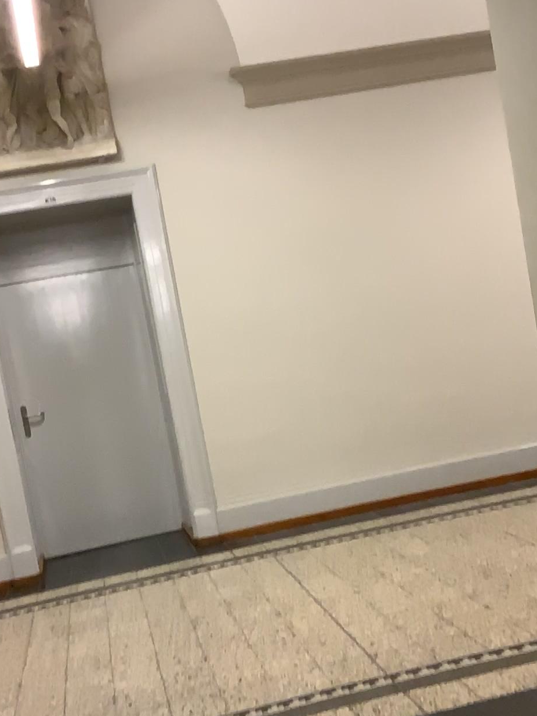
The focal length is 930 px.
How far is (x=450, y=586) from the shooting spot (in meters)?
4.30

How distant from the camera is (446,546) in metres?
5.01

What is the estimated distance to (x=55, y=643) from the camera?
441 cm

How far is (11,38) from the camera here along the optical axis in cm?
428

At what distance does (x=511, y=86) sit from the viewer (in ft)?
8.79

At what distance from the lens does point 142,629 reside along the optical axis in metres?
4.39
